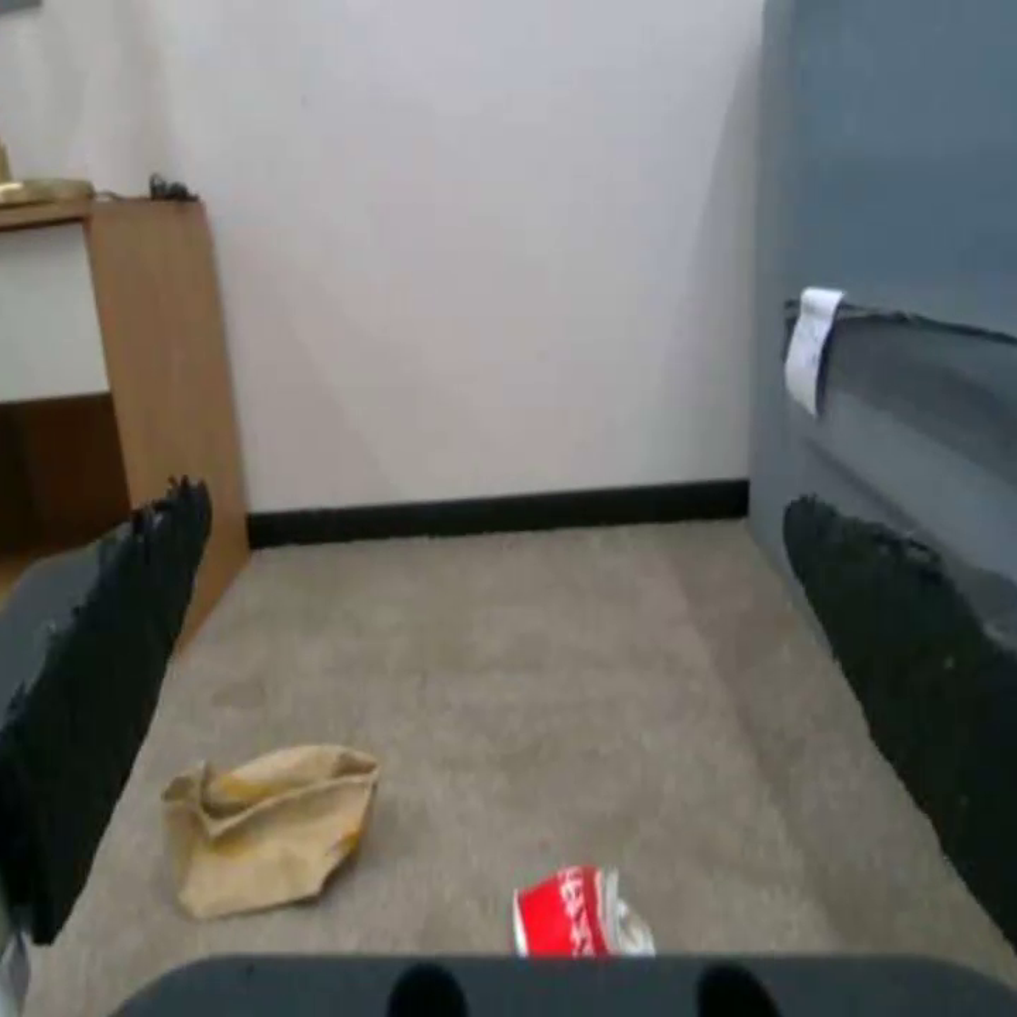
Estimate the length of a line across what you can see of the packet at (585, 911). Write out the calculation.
Real size ≈ 8.9 cm
Edge pixels: (513, 914), (634, 910)
Size in pixels = √((634 - 513)² + (914 - 910)²) = 121 px
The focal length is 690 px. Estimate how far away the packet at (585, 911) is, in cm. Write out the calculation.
Distance from the camera = focal length · real size / size in pixels = 690 · 8.9 / 121 = 50.8 cm
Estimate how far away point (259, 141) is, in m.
1.059
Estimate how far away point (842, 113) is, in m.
0.799
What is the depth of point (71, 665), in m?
0.080
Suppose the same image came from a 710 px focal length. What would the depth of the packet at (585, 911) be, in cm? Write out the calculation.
Distance from the camera = focal length · real size / size in pixels = 710 · 8.9 / 121 = 52.2 cm
